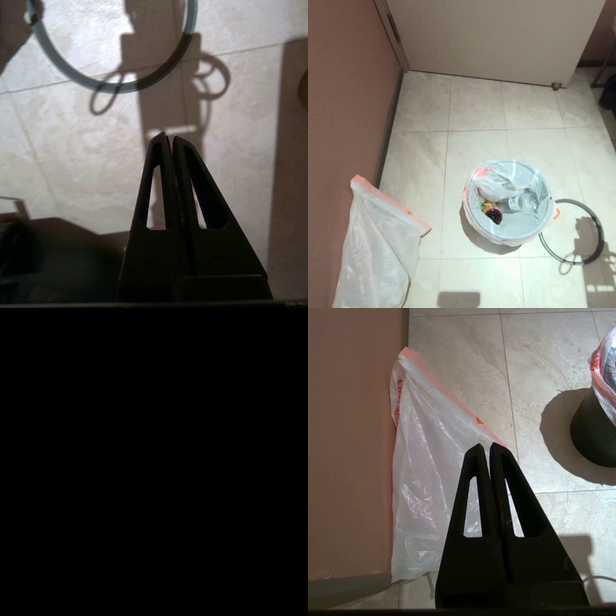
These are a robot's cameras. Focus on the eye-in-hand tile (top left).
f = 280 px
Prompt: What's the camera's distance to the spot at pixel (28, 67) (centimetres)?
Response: 46.2 cm

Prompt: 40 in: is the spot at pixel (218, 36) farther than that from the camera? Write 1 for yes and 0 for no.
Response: 0

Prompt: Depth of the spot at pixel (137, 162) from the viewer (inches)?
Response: 22.3 in

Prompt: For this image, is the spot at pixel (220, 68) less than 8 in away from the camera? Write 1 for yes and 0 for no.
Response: 0

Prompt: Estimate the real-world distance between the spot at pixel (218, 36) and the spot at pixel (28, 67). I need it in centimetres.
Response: 32.3 cm

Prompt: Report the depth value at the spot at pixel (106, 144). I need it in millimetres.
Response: 542 mm

